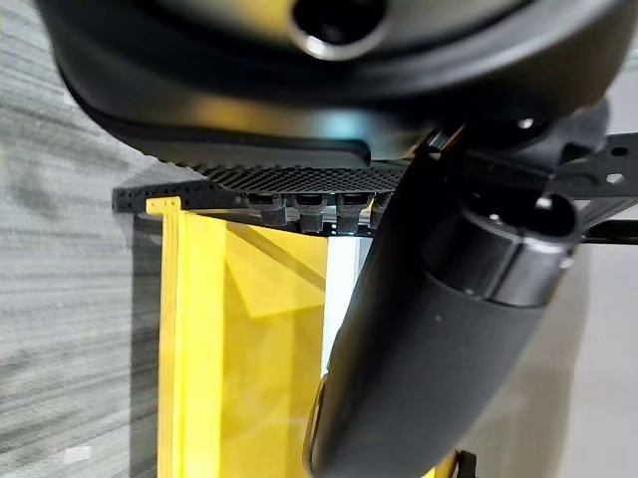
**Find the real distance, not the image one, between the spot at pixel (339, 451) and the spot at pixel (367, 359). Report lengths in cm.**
3.1 centimetres

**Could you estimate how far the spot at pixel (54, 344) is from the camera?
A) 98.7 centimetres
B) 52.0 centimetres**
B

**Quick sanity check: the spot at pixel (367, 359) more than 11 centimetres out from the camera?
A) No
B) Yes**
A

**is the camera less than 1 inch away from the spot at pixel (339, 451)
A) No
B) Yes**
A

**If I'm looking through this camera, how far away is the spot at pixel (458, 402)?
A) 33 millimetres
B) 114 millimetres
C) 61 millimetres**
C

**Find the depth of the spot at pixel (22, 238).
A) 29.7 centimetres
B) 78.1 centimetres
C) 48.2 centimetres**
C

